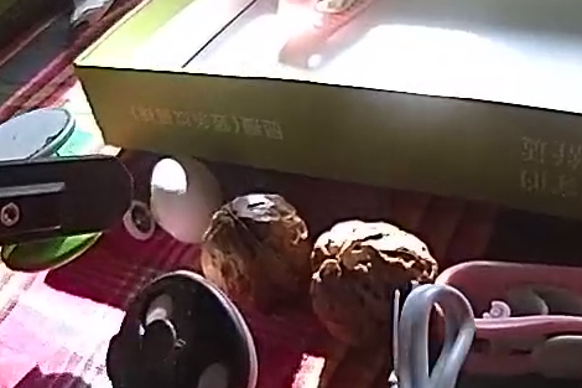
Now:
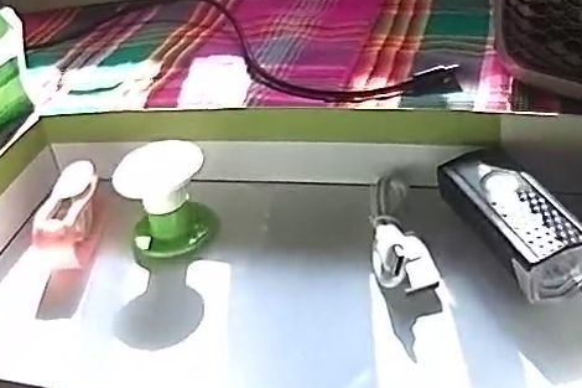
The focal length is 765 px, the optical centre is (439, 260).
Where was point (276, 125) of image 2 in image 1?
out of view
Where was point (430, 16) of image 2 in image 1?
out of view
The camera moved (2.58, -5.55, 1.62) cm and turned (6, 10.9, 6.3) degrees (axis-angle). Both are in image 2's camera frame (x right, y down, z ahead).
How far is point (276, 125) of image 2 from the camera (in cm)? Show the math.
Match in image 1: out of view, so can't triangulate
Depth ≈ 29.0 cm
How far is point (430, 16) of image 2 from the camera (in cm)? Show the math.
Match in image 1: out of view, so can't triangulate
Depth ≈ 43.8 cm
